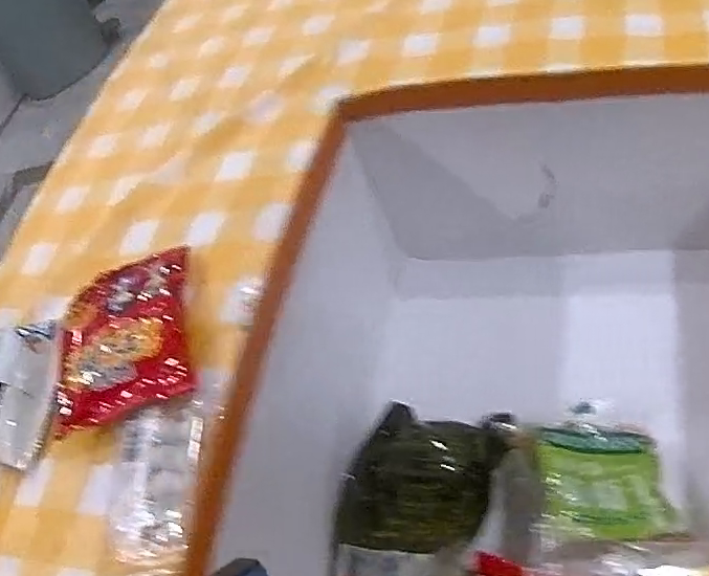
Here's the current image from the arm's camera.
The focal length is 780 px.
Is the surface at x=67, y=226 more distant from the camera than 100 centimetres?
No.
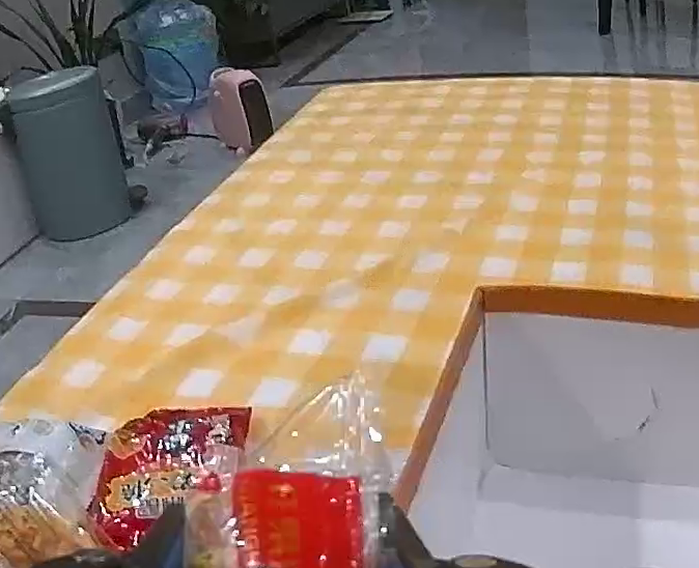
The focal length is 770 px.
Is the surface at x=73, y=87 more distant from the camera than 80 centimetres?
Yes.
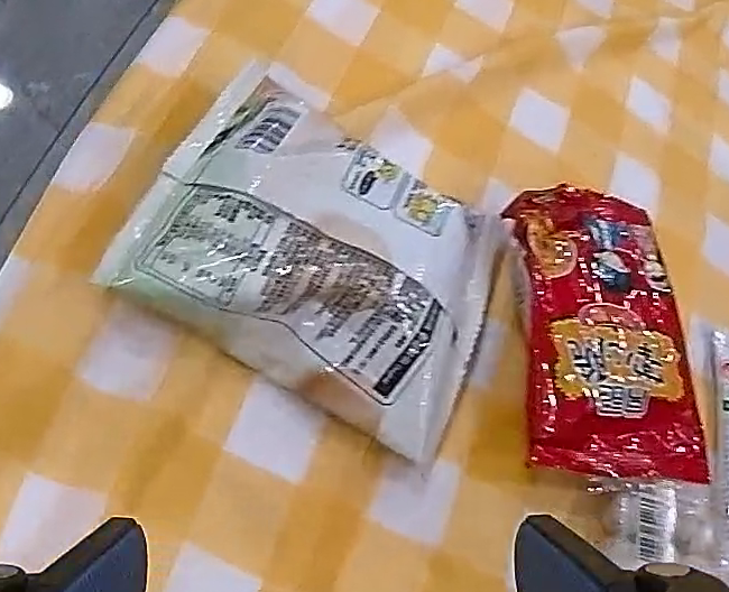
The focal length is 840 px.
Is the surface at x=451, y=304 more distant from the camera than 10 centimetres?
Yes.
